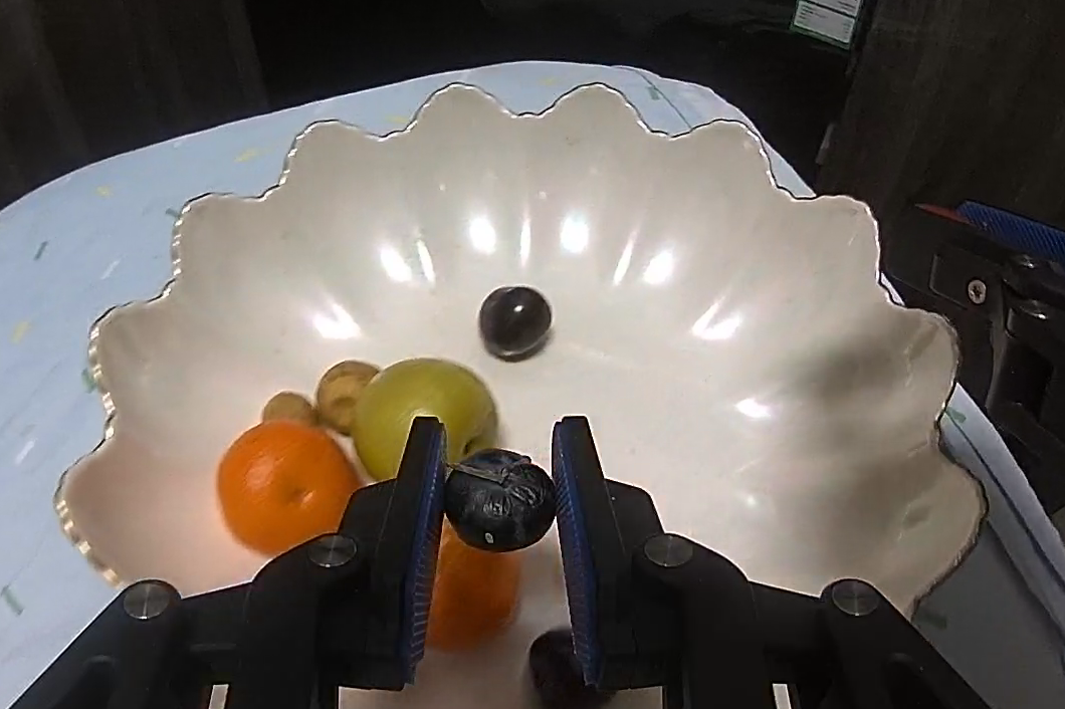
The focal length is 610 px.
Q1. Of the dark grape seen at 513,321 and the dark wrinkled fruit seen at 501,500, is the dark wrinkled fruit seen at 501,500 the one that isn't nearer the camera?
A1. No.

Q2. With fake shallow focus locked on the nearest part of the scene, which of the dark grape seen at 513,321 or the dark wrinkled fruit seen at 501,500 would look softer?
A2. The dark grape.

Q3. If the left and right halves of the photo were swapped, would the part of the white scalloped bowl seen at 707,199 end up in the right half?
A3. No.

